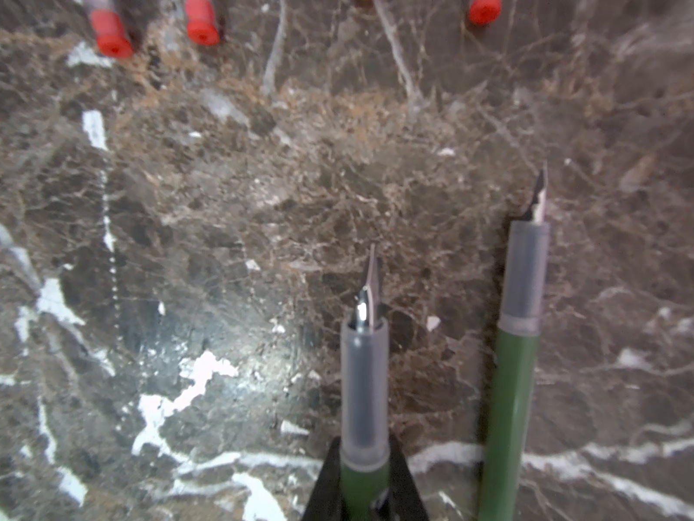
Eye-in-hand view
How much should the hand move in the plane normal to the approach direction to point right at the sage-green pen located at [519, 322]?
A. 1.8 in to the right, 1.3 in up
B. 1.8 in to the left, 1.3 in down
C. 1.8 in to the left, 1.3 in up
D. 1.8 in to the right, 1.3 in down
A.
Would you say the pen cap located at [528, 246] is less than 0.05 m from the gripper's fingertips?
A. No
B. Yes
A.
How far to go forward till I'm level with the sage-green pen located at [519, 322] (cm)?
0.8 cm
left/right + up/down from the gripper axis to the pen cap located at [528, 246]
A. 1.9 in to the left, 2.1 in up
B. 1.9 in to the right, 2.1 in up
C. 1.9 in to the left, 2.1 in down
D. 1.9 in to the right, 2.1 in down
B.
